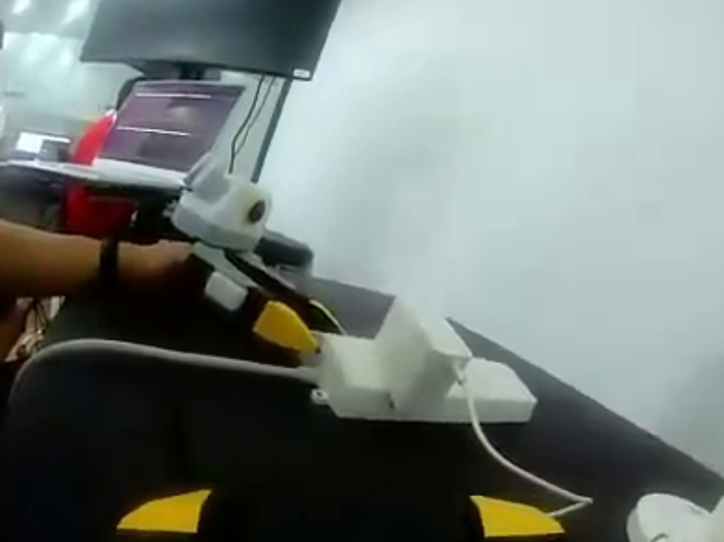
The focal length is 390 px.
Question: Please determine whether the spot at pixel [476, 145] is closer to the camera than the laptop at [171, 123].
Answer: no

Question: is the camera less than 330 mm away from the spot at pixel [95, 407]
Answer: yes

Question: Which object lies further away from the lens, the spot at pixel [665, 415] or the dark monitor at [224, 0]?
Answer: the dark monitor at [224, 0]

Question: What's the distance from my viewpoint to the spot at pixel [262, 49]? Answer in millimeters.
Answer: 644 mm

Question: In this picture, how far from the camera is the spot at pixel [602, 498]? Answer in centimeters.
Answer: 21 cm

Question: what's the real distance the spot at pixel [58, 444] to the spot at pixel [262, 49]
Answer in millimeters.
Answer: 728 mm

